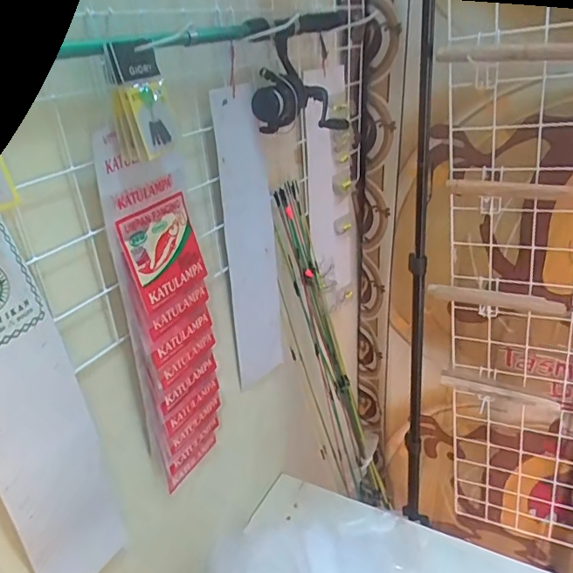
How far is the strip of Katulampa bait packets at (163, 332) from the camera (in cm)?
56.3
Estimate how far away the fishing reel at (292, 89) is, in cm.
64.7
